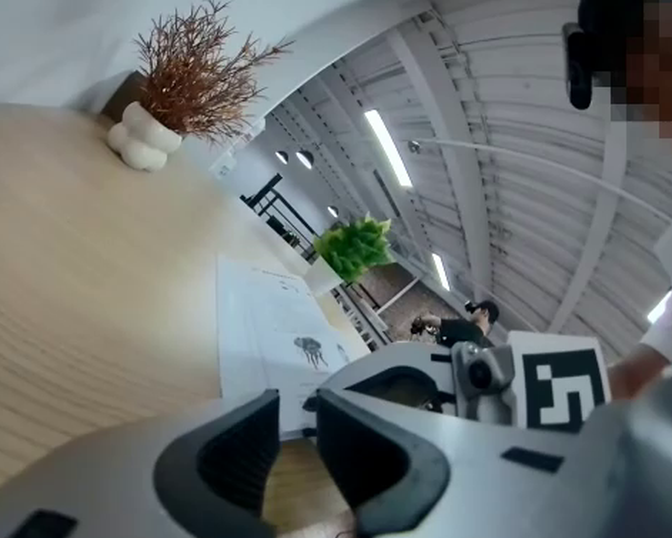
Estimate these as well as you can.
### the spot at pixel x=455, y=114 vs the spot at pixel x=484, y=207, which is further away
spot at pixel x=484, y=207

### Looking at this photo, is the spot at pixel x=280, y=347 or the spot at pixel x=404, y=124 farther from where the picture was taken?
spot at pixel x=404, y=124

### Which has the larger distance to the camera, the spot at pixel x=433, y=267 or the spot at pixel x=190, y=137?
spot at pixel x=433, y=267

### Along the viewing direction, how far away is the spot at pixel x=487, y=224? Give it in meters.
2.89

